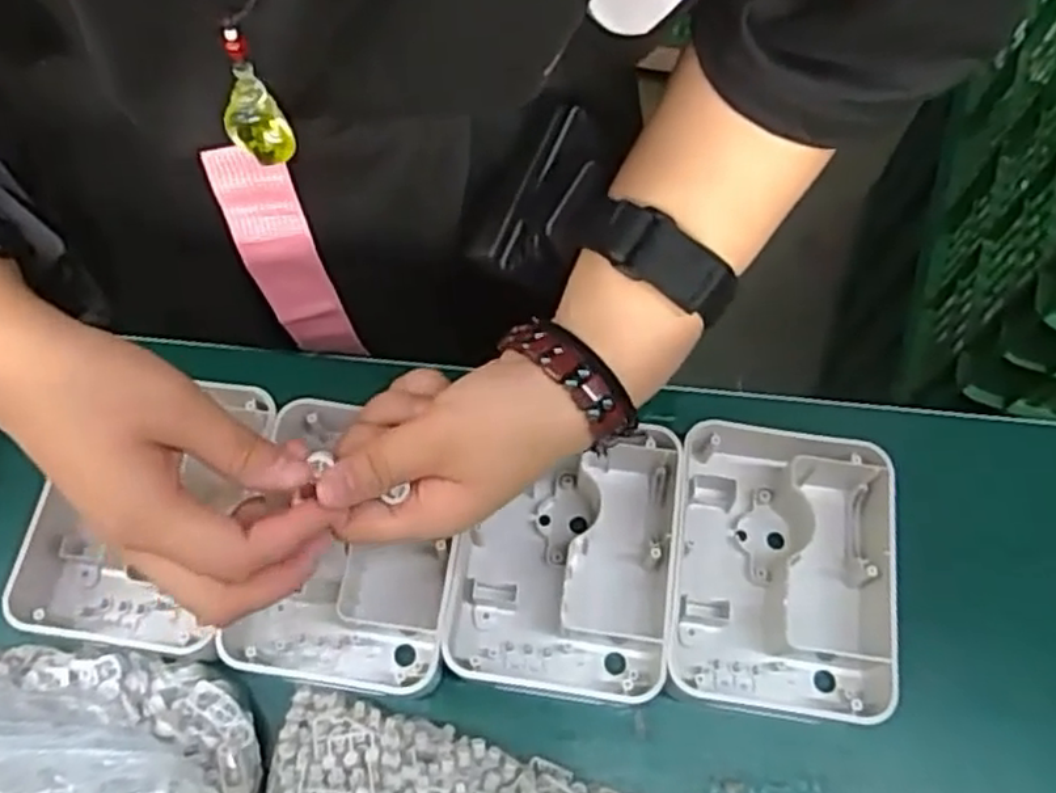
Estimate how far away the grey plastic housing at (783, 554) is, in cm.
41.2
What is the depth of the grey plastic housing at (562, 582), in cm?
41.9
